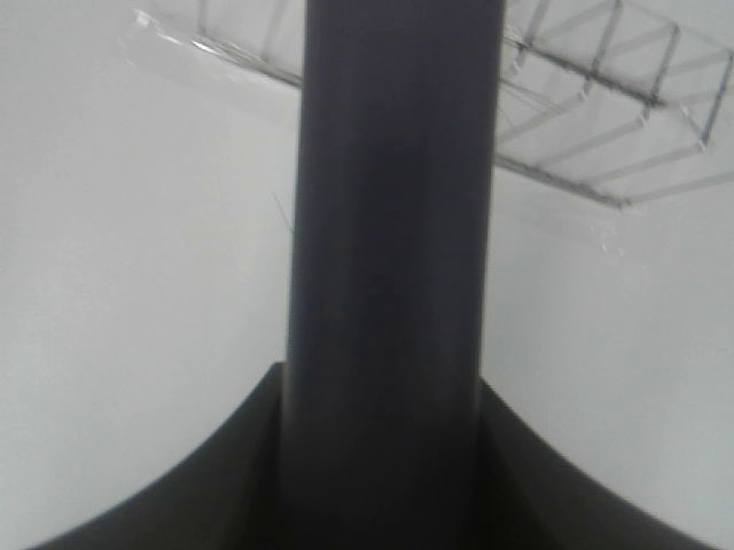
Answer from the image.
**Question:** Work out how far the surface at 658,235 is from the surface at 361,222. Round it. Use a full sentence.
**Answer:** The direct distance between the surface at 658,235 and the surface at 361,222 works out to 15 inches.

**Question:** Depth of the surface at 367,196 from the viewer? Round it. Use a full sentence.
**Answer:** The camera's distance to the surface at 367,196 comes out to 3 inches.

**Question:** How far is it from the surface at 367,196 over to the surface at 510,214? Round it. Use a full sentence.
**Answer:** As the crow flies, the surface at 367,196 to the surface at 510,214 is 12 inches.

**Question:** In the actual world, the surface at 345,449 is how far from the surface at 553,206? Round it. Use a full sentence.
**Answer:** A string stretched from the surface at 345,449 to the surface at 553,206 would measure 13 inches.

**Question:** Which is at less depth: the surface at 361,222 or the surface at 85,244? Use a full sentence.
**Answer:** Comparing the surface at 361,222 with the surface at 85,244, the nearer to the camera is the surface at 361,222.

